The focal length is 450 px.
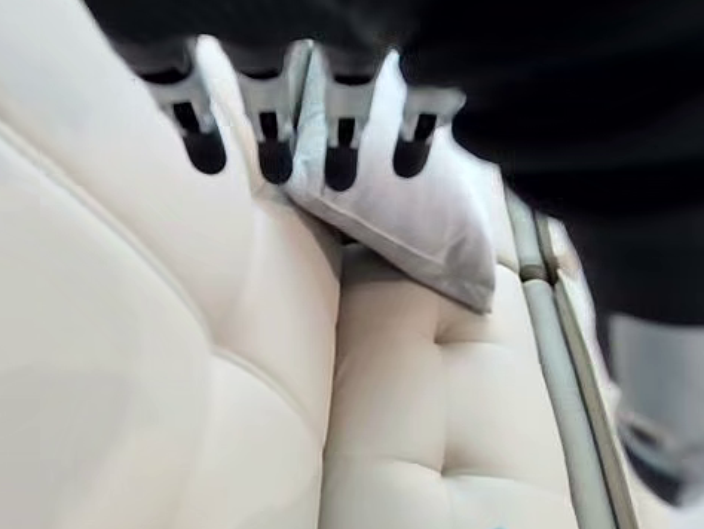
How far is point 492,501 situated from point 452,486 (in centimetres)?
4.9

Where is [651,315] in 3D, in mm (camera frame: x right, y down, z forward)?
(48, 8, 74)

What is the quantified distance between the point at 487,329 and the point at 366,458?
285 mm

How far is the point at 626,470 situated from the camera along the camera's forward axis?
0.61m

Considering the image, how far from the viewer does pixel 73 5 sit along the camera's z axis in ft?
0.78

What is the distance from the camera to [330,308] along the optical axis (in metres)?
0.64

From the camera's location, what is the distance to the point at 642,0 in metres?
0.04

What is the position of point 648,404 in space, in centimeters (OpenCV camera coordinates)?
(4.7, 2.2, 7.4)

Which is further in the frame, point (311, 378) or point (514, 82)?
point (311, 378)

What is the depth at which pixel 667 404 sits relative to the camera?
7.2 centimetres

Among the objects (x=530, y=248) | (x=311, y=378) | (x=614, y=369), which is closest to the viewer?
(x=614, y=369)

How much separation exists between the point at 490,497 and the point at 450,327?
0.762 feet

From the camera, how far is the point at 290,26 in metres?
0.07

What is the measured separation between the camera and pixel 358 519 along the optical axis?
0.49 metres

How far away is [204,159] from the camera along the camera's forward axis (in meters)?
0.14

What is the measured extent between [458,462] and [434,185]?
0.36 m

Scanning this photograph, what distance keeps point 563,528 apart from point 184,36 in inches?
25.20

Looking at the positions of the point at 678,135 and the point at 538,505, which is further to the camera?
the point at 538,505

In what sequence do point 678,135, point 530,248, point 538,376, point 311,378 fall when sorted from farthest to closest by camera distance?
1. point 530,248
2. point 538,376
3. point 311,378
4. point 678,135

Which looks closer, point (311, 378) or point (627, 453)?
point (627, 453)

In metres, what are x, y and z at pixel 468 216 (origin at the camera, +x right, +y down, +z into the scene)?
(0.168, -0.070, 0.659)

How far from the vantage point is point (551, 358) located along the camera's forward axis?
2.359 ft

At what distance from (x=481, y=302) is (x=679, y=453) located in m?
0.66
